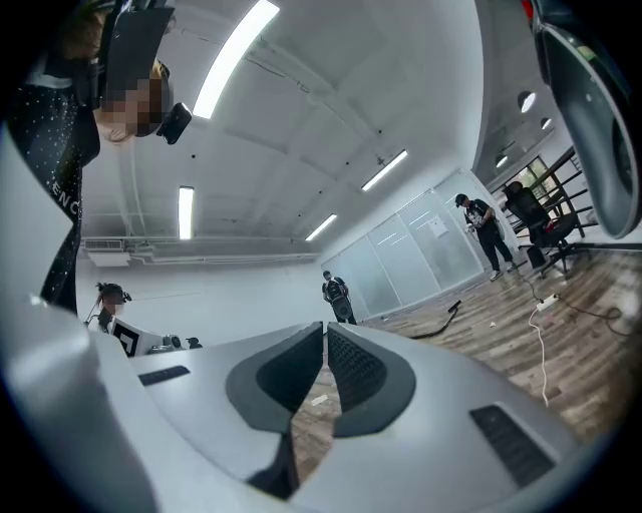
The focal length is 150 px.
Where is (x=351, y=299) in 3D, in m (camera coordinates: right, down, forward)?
(1.005, 1.614, 5.098)

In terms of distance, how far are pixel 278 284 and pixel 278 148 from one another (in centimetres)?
377.3

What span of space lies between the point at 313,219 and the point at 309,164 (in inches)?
83.60

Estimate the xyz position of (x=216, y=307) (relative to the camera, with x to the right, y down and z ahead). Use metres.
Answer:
(-2.669, 1.361, 3.216)

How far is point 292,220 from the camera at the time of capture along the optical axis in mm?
4992

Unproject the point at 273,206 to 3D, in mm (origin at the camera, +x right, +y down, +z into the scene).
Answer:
(-1409, -1316, 4103)

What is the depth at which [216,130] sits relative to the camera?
1794 millimetres

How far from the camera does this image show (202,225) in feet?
11.30

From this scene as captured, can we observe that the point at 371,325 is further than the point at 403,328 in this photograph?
Yes

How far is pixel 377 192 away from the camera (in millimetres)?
4301

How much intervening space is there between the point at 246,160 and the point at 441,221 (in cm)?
468.6

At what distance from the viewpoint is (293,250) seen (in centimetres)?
563.3

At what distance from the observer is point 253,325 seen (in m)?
3.60

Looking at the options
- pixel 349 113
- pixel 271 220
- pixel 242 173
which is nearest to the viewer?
pixel 349 113

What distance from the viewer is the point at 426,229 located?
3461 millimetres

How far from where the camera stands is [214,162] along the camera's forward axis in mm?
2275

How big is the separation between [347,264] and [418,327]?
3.24 metres

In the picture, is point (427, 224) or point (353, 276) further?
point (353, 276)

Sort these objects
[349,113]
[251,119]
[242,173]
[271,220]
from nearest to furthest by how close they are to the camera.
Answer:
[251,119] → [349,113] → [242,173] → [271,220]

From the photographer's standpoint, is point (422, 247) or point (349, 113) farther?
point (422, 247)

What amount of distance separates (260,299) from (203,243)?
7.414ft

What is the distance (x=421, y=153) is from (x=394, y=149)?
0.81 m

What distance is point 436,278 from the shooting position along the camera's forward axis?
10.928 feet
